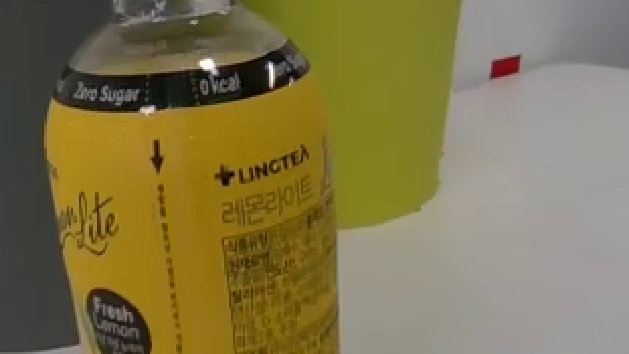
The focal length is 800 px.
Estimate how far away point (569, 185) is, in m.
0.52
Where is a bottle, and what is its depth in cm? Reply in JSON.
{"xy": [191, 177], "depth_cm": 14.8}
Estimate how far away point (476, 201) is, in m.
0.51
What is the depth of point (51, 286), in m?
0.37
